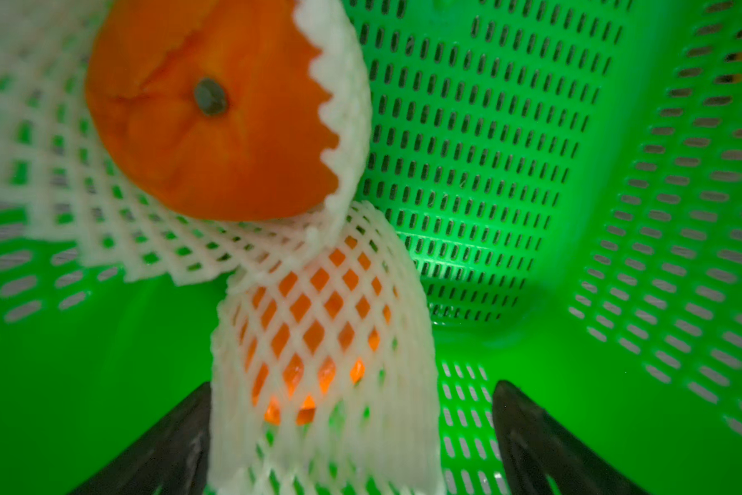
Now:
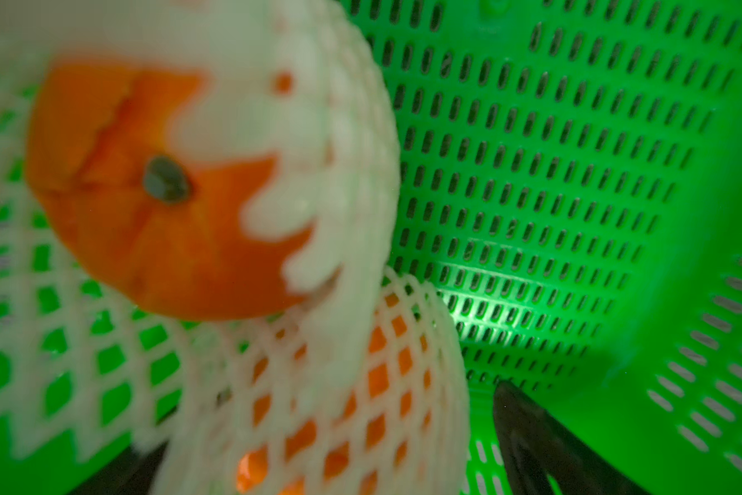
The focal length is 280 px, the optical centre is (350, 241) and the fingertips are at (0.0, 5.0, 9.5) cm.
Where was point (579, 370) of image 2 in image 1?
[520, 300]
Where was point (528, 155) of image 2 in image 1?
[473, 120]
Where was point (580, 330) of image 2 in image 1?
[519, 264]
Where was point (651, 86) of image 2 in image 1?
[557, 68]
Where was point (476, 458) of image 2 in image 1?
[443, 373]
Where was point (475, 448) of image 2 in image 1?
[441, 366]
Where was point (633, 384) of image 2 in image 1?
[560, 305]
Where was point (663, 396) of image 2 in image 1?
[588, 317]
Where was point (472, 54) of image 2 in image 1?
[429, 38]
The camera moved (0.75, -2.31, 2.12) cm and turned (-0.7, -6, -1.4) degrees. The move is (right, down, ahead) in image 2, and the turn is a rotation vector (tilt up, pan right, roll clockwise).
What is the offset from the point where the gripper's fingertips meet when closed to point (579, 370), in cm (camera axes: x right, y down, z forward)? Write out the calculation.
Match in image 1: (520, 300)
Lens distortion: small
Without the rotation = (520, 300) rotated by (0.7, 6, 1.4) degrees = (561, 305)
Shift in y = 305 - 370 = -65 px
Pixels from centre = 305 - 241 = 64 px
Depth = (focal length * move down - pixels from centre * move ahead) / shift = (280 * (-2.31) - 64 * 2.12) / (-65) = (-646.8 - 135.68) / (-65) = -782.48 / (-65) = 12.0 cm
Right of the camera ≈ 9.8 cm
Down from the camera ≈ 5.2 cm
Offset = (right, down, depth) - fingertips = (9.8, 5.2, 12.0) - (0.0, 5.0, 9.5) = (9.8, 0.2, 2.5) cm
Between the fingers? no
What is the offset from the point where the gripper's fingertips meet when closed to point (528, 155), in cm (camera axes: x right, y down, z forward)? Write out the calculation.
Match in image 1: (473, 120)
Lens distortion: small, but non-square pixels can throw off triangulation
Depth ≈ 9.8 cm
Right of the camera ≈ 6.2 cm
Down from the camera ≈ -2.8 cm
Offset = (right, down, depth) - fingertips = (6.2, -2.8, 9.8) - (0.0, 5.0, 9.5) = (6.2, -7.8, 0.3) cm
Between the fingers? no
